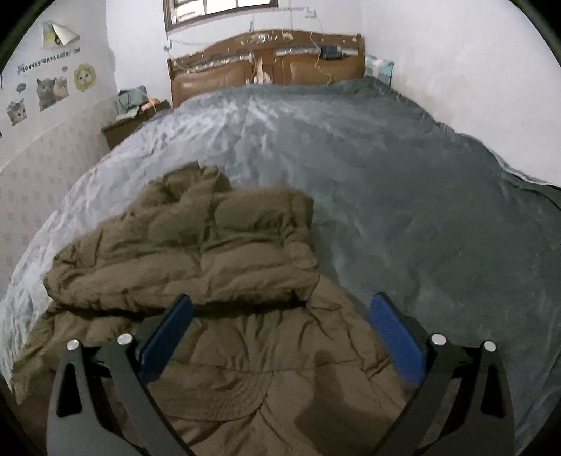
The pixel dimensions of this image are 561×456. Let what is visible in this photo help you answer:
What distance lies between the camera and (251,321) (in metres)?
0.210

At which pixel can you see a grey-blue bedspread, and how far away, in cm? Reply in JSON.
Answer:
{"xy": [403, 182], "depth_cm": 41.1}

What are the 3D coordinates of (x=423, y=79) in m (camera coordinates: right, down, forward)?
(0.780, -0.853, 0.763)

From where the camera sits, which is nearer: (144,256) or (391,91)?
(144,256)

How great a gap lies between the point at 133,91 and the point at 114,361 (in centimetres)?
246.7

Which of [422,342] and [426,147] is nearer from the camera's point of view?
[422,342]

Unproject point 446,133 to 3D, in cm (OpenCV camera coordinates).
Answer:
(69.0, -42.4, 63.6)

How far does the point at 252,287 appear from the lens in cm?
20.9

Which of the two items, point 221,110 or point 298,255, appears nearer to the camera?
point 298,255

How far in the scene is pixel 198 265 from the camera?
9.47 inches

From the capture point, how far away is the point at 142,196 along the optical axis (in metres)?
0.379

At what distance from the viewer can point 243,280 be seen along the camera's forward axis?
0.216 metres

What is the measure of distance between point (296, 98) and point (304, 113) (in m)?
0.375

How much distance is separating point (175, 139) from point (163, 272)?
31.96 inches

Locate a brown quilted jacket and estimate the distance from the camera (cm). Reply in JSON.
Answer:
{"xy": [217, 280], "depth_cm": 22.0}

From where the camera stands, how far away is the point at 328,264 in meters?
0.288

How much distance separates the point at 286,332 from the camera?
0.197 meters

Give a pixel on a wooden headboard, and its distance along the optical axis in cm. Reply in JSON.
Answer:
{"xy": [266, 63], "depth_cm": 138.6}

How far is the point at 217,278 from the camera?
222 mm

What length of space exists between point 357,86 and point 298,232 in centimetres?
150.2
